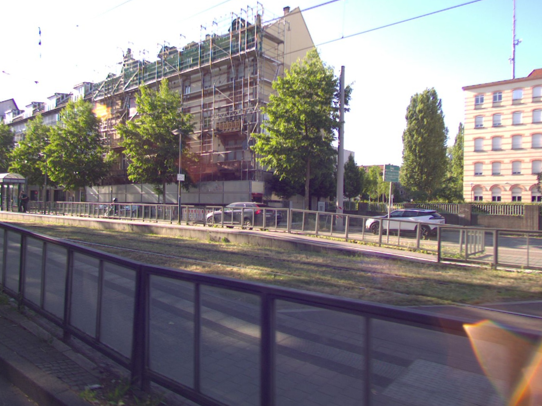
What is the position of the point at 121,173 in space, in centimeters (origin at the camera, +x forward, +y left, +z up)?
(4562, 1801, 341)

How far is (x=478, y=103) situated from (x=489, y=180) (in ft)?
42.6

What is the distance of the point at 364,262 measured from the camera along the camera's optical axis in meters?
9.82

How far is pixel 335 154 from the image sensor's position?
85.1 ft

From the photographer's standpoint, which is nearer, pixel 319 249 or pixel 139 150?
pixel 319 249

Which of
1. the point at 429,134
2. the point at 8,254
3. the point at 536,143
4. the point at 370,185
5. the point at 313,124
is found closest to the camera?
the point at 8,254

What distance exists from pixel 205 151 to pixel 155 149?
17.5 feet

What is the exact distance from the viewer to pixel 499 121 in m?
67.9

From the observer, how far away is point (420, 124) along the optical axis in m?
77.1

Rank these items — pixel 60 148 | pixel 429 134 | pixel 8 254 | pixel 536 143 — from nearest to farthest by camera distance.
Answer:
pixel 8 254 < pixel 60 148 < pixel 536 143 < pixel 429 134

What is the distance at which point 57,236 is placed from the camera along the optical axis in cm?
1475

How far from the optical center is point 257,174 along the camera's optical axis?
35.3 meters

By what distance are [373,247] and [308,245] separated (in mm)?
2299

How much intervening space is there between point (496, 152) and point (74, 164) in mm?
64866

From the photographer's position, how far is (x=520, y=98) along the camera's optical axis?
6626 centimetres

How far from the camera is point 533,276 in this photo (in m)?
8.51

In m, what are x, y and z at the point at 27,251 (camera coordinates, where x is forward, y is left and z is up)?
(7.60, 4.97, -0.98)

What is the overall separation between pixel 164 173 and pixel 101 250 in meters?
26.0

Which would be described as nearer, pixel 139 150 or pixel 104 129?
pixel 139 150

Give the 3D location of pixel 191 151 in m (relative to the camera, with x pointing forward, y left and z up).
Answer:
(39.82, 8.24, 5.21)

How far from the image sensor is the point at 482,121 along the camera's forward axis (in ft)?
227

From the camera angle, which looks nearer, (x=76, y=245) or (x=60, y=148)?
(x=76, y=245)

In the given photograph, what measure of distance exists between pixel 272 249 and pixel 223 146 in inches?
1026
